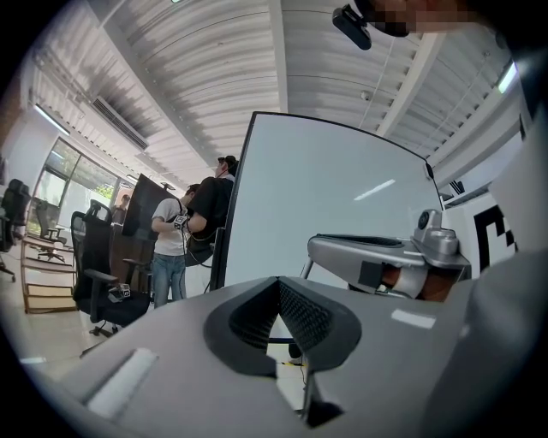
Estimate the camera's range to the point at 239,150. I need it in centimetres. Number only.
228
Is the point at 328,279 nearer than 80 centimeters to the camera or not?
Yes
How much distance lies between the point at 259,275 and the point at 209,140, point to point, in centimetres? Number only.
258
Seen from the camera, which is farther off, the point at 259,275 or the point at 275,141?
point at 275,141
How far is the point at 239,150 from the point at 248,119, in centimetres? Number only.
73
